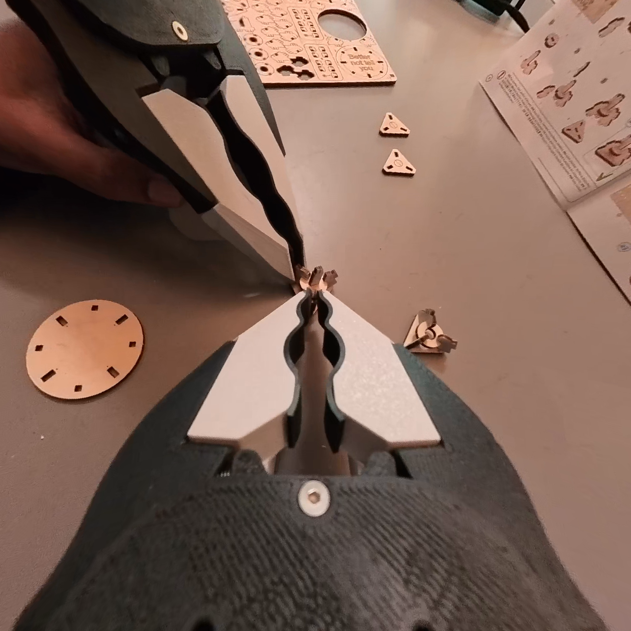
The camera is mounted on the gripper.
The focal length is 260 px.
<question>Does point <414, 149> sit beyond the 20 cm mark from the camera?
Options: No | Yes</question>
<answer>Yes</answer>
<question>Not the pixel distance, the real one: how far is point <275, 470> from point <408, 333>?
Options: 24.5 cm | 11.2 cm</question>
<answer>11.2 cm</answer>
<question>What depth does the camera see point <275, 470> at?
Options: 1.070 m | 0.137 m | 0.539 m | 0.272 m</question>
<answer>0.137 m</answer>
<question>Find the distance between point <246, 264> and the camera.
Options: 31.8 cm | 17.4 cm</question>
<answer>17.4 cm</answer>
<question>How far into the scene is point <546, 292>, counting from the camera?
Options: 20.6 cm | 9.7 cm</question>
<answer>20.6 cm</answer>
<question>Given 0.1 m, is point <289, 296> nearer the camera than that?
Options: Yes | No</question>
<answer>No</answer>
